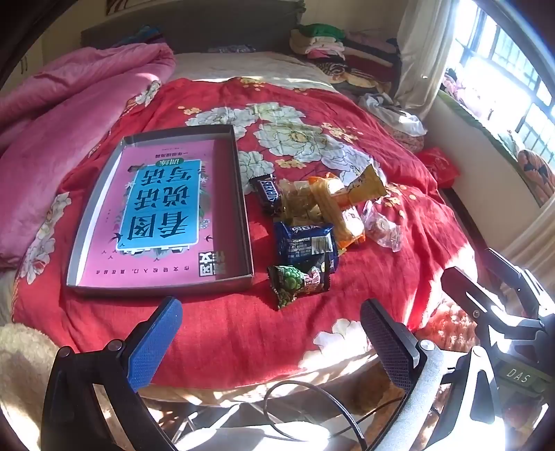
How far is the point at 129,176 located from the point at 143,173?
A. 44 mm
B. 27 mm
B
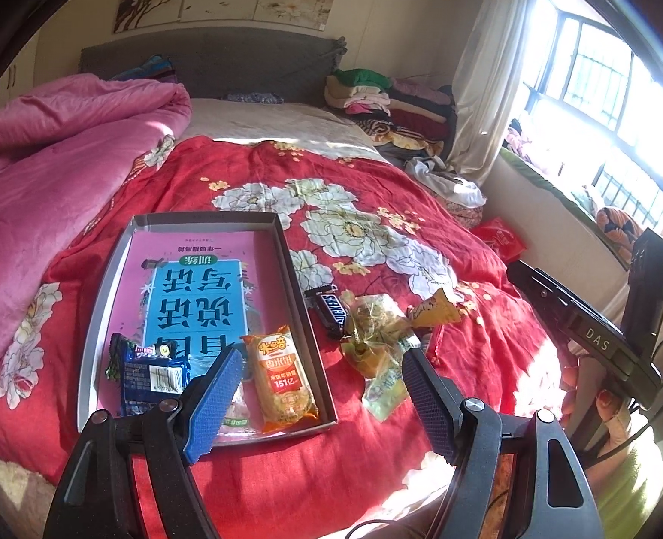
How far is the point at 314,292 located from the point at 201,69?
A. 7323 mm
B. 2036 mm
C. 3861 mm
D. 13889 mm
B
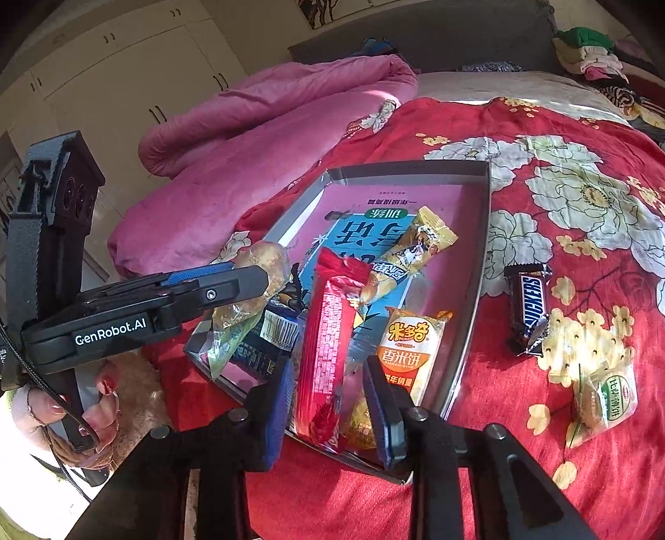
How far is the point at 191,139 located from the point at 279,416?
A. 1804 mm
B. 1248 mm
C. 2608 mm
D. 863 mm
D
